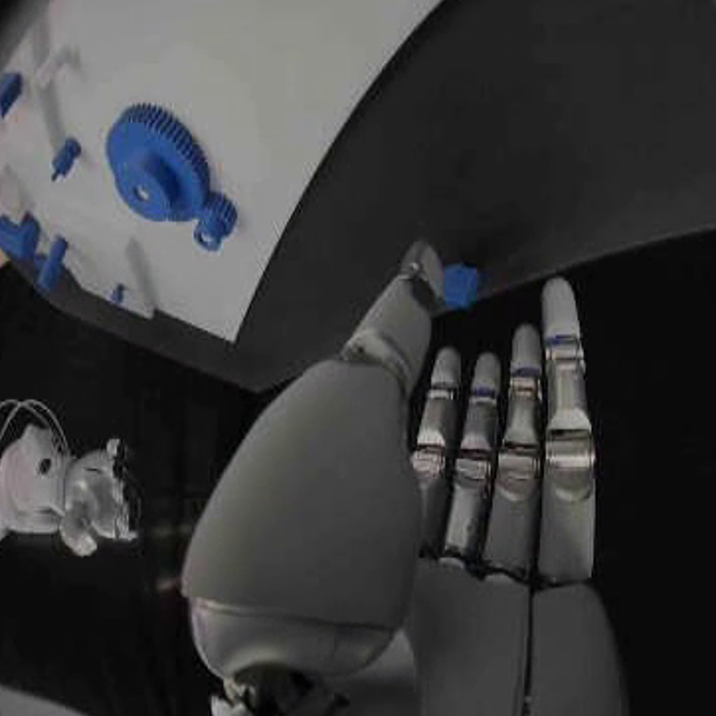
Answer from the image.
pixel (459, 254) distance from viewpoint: 0.162 meters
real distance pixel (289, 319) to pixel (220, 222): 0.152 meters
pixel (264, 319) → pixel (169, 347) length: 0.346 meters
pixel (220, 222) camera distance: 0.144 meters
